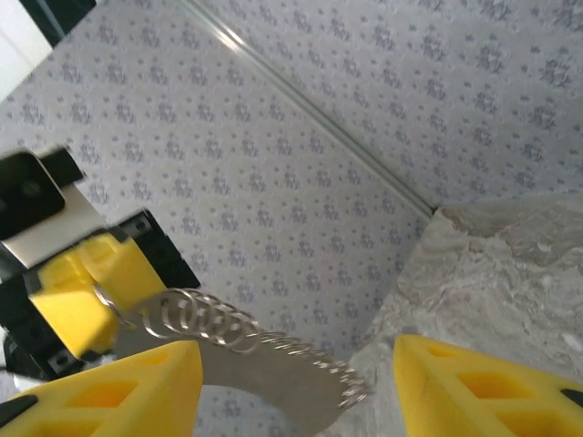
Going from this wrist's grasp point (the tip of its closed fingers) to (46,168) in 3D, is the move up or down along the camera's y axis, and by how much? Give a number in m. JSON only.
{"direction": "up", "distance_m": 0.065}

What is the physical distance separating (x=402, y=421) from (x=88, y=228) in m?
0.617

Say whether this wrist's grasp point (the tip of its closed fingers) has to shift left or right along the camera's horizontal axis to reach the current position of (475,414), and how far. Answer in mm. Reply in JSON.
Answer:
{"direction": "right", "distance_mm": 28}

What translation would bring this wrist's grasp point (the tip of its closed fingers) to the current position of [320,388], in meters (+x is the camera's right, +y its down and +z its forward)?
(0.011, 0.039, 0.062)

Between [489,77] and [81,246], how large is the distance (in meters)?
0.599

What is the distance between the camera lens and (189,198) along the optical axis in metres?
0.816

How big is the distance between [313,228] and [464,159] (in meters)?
0.378

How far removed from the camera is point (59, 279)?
0.169 metres

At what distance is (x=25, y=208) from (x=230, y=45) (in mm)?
774

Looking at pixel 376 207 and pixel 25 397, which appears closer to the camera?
pixel 25 397

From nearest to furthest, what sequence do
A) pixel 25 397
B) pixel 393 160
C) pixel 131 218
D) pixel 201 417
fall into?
pixel 25 397, pixel 131 218, pixel 201 417, pixel 393 160

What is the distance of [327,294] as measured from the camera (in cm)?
90.9

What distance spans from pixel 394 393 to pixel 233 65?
80.6 cm

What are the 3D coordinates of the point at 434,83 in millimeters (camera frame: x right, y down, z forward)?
(249, -240, 624)

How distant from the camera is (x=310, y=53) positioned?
0.751 metres

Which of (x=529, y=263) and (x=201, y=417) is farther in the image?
(x=201, y=417)

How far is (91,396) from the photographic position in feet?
0.230

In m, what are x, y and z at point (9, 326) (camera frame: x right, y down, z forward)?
(-0.155, 0.059, 0.193)

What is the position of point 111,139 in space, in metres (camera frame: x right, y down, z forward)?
(-0.395, -0.173, 0.771)

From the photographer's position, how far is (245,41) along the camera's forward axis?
845 mm

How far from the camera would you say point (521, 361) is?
1.686 feet

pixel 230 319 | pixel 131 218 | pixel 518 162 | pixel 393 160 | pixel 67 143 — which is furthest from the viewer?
pixel 393 160

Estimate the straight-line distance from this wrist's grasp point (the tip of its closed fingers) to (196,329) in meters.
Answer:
0.074

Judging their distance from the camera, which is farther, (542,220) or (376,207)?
(376,207)

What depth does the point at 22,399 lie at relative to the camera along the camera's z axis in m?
0.064

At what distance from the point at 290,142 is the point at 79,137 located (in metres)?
0.471

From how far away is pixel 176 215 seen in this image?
0.806m
